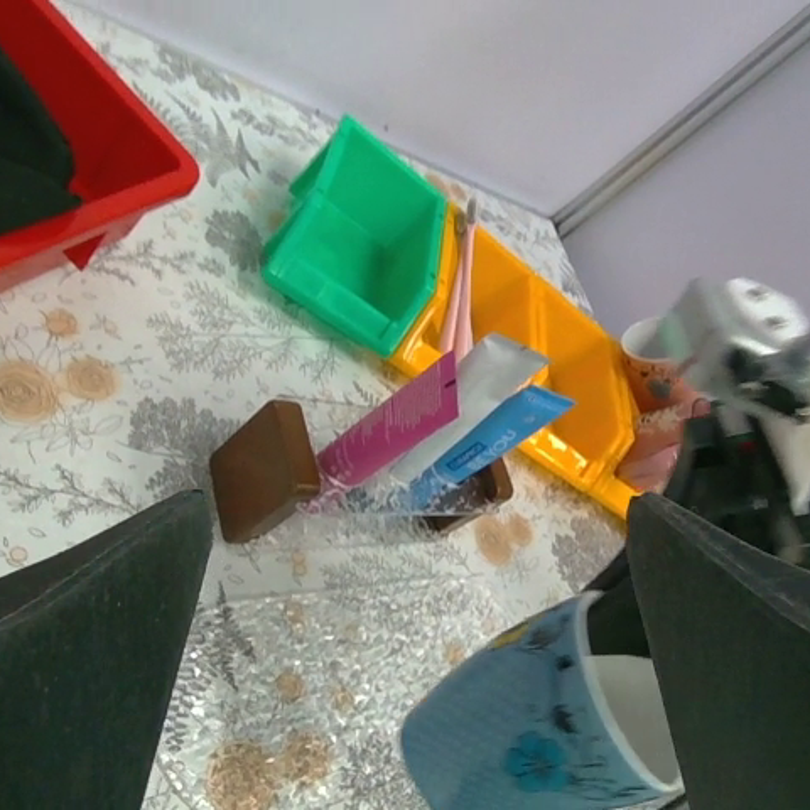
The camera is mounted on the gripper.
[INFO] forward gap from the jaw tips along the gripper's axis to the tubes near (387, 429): 17 centimeters
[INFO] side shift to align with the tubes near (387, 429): Left 2 centimeters
